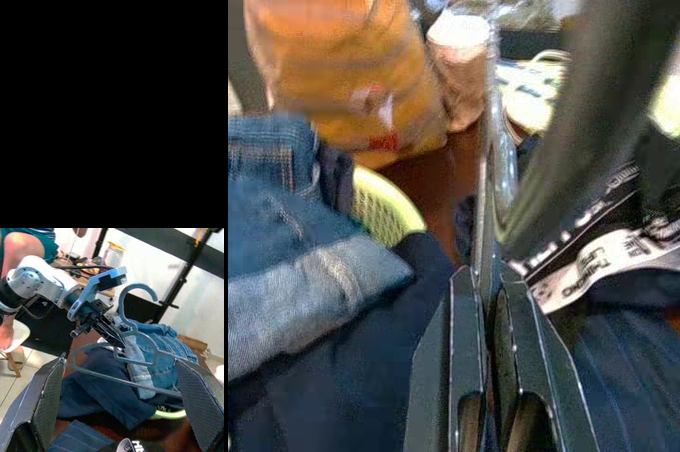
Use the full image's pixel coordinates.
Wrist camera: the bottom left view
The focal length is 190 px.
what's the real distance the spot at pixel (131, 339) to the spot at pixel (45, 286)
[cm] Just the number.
25.2

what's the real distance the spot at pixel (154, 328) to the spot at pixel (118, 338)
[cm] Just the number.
27.5

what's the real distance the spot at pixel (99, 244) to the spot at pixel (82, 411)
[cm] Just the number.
121.5

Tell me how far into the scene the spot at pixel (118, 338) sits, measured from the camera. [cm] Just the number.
36.0

